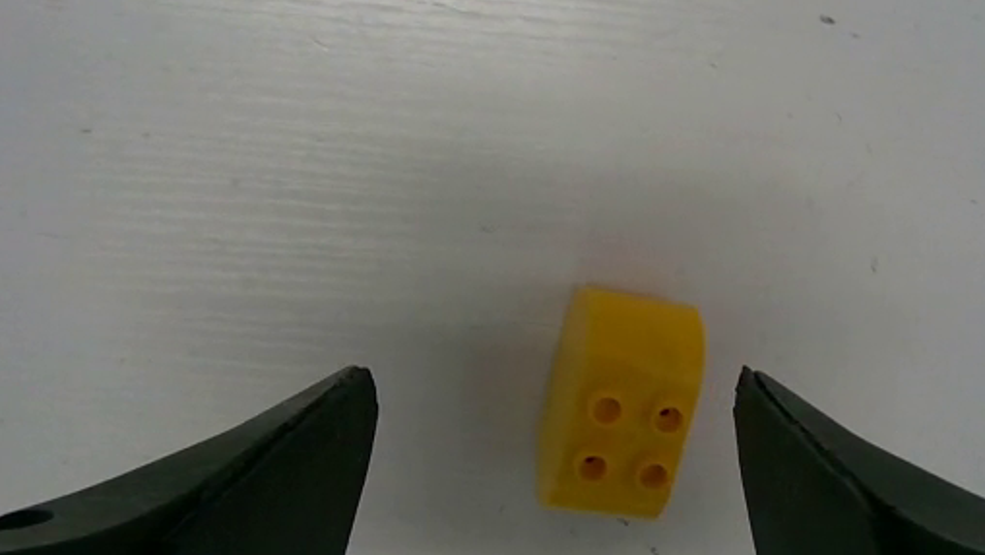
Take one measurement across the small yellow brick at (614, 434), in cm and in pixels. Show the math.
Physical span ≈ 5.7 cm
Edge pixels: (599, 511), (642, 298)
Span in the image = √((642 - 599)² + (511 - 298)²) = 217 px
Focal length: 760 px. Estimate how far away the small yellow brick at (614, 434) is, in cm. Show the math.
Depth = focal length · physical span / span in the image = 760 · 5.7 / 217 = 20.0 cm
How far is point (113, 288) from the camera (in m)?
0.20
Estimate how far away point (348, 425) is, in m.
0.13
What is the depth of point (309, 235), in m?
0.21
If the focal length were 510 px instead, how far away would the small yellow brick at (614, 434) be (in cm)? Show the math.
Depth = focal length · physical span / span in the image = 510 · 5.7 / 217 = 13.4 cm
